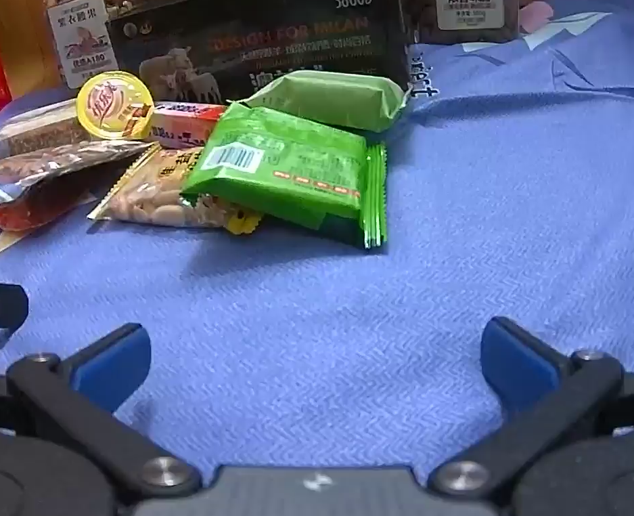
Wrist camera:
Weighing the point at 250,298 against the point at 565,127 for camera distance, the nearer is the point at 250,298.
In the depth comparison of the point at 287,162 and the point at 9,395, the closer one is the point at 9,395.
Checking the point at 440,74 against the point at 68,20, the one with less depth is the point at 440,74.
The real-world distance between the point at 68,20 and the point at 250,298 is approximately 0.388 m.
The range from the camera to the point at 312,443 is 0.125 m.
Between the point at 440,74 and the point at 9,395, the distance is 0.318 m.
